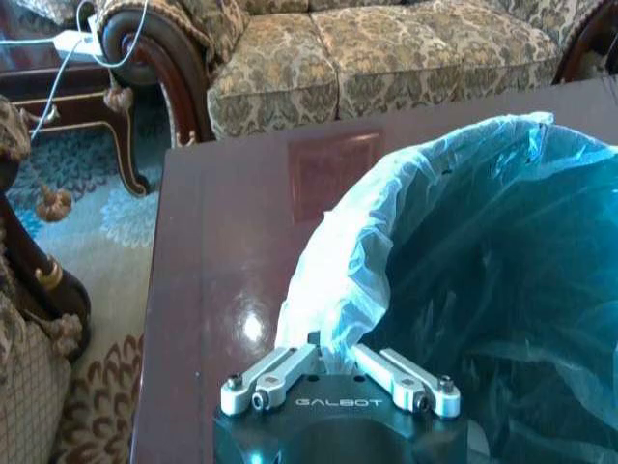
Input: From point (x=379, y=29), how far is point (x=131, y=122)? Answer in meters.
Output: Approximately 1.1 meters
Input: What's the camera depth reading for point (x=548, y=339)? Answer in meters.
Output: Approximately 0.3 meters
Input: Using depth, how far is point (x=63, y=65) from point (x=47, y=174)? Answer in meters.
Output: Approximately 0.6 meters
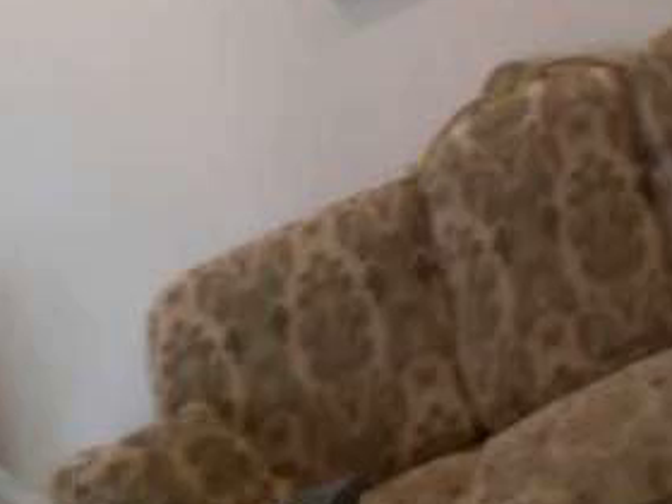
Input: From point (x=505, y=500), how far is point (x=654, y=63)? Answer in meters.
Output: Approximately 0.9 meters
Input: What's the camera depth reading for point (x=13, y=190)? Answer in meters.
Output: Approximately 2.4 meters
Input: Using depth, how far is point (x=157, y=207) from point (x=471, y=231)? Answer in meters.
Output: Approximately 0.9 meters
